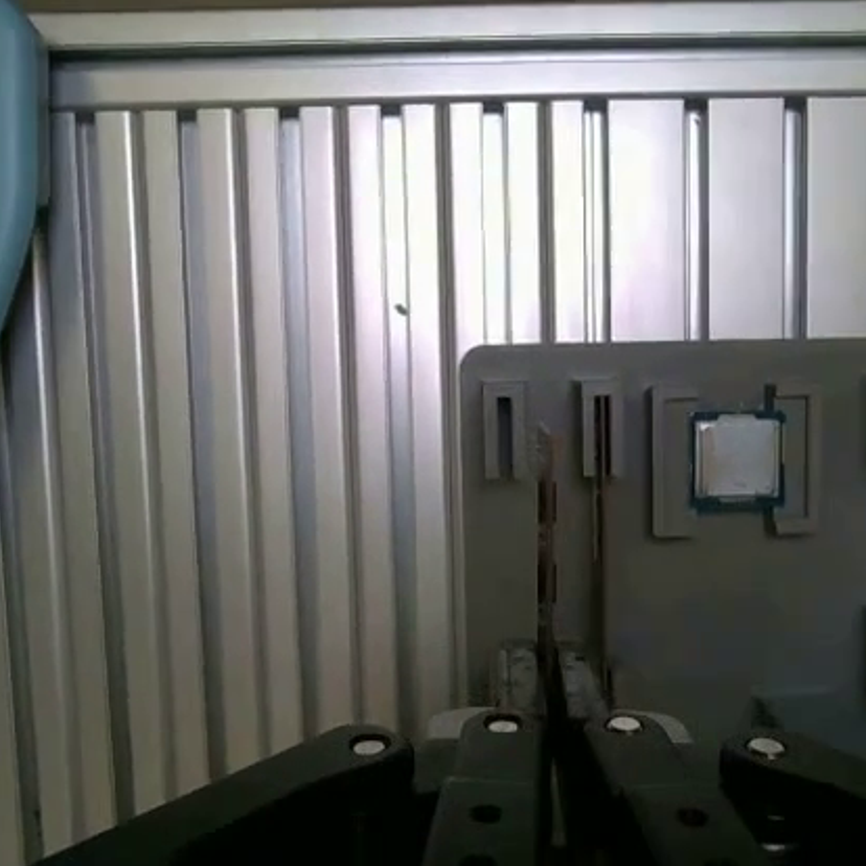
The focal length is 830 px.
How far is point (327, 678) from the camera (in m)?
0.336
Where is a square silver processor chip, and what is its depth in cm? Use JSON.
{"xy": [737, 446], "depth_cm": 31.1}
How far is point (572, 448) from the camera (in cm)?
31.6
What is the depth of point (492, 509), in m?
0.323
